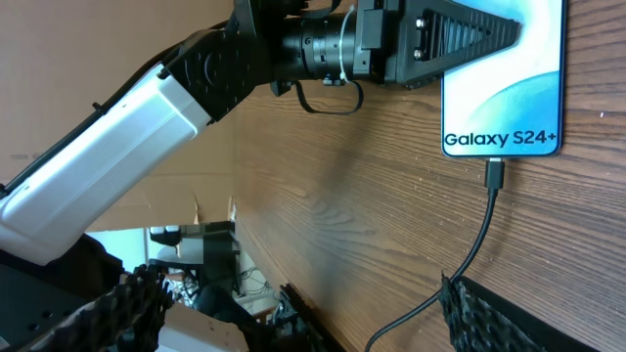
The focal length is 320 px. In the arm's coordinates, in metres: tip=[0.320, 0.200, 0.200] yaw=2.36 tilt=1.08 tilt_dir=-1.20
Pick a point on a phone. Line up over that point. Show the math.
Phone: at (501, 91)
Going straight down, the gripper lands at: (598, 220)
Gap right in the picture: about -0.053 m
Gap up in the picture: about 0.088 m
Picture right, in the arm's axes = (cos(yaw), sin(yaw)) = (cos(2.36), sin(2.36)) = (-0.710, 0.704)
Picture up, in the arm's axes = (-sin(yaw), cos(yaw)) = (-0.704, -0.710)
Move = gap right * picture right + gap up * picture up = -0.053 * (-0.710, 0.704) + 0.088 * (-0.704, -0.710) = (-0.024, -0.100) m
Goal = tip + move = (0.320, 0.200) + (-0.024, -0.100) = (0.296, 0.100) m
Length of the move = sqrt((-0.024)^2 + (-0.100)^2) = 0.103 m
Lined up before the move (within 0.02 m)? 0.103 >= 0.02, so no
